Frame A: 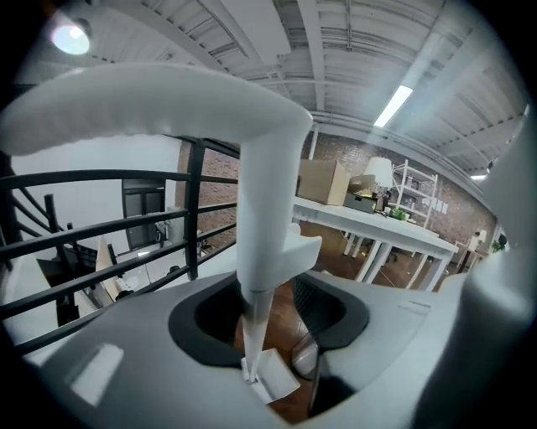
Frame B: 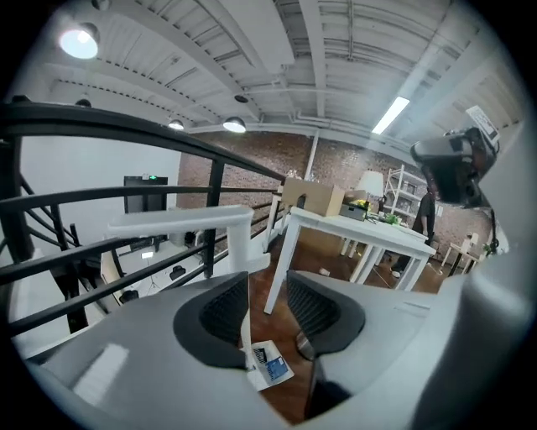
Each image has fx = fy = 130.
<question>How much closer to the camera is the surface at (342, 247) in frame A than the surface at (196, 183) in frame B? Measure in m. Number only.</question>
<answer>2.62</answer>
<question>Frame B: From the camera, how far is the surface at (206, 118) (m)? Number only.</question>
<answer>3.51</answer>
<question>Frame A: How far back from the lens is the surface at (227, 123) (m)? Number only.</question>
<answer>0.06</answer>
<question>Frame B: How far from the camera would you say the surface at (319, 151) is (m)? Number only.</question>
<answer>3.08</answer>
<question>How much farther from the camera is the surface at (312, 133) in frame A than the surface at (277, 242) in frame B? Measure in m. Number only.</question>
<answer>1.02</answer>
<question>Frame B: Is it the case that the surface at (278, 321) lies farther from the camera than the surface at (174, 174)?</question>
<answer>nope</answer>
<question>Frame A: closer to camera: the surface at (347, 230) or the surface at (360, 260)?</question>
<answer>surface at (347, 230)</answer>
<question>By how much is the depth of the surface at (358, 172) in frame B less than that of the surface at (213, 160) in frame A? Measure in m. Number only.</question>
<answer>1.24</answer>
